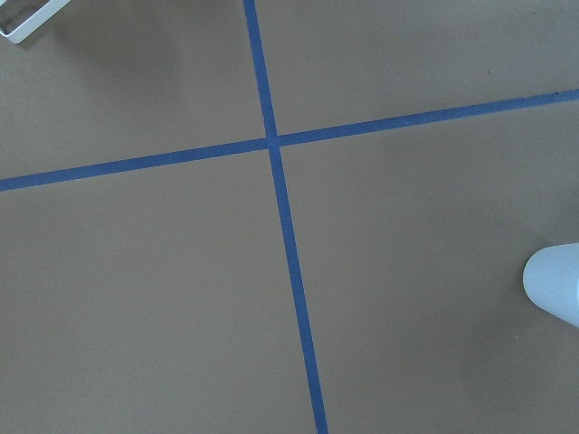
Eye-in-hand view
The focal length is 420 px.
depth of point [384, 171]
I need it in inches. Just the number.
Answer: 14.7
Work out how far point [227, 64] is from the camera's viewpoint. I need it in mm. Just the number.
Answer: 368
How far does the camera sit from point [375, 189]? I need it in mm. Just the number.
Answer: 372
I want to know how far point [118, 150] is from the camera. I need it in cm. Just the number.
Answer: 36.1
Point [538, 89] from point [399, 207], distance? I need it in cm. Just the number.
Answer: 17.0
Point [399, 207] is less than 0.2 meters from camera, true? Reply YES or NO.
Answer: NO.
